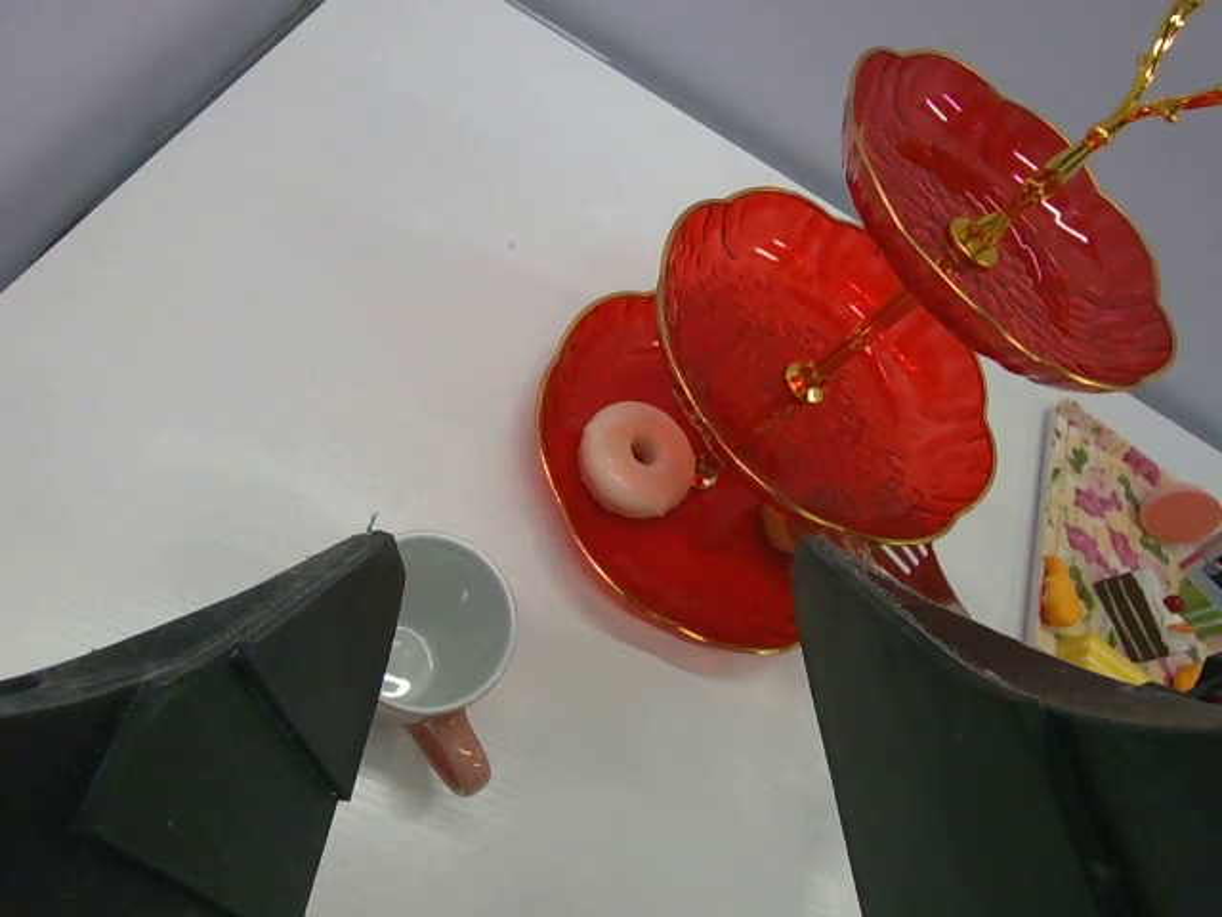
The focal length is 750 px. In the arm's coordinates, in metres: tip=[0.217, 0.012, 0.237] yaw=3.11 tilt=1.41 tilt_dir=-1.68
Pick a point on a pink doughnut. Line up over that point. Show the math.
Pink doughnut: pixel (638, 459)
Where the gripper would land: (430, 701)
Offset right in the image ≈ 0.111 m
Offset up in the image ≈ 0.156 m
Image right, in the arm's axes = (cos(yaw), sin(yaw)) = (cos(3.11), sin(3.11)) = (-1.000, 0.032)
Image up, in the arm's axes = (-sin(yaw), cos(yaw)) = (-0.032, -1.000)
Move = offset right × image right + offset up × image up = 0.111 × (-1.000, 0.032) + 0.156 × (-0.032, -1.000) = (-0.116, -0.152) m
Goal = tip + move = (0.217, 0.012) + (-0.116, -0.152) = (0.101, -0.140) m
Distance to move = √((-0.116)² + (-0.152)²) = 0.191 m
Already lined up (within 0.02 m)? 0.191 ≥ 0.02, so no
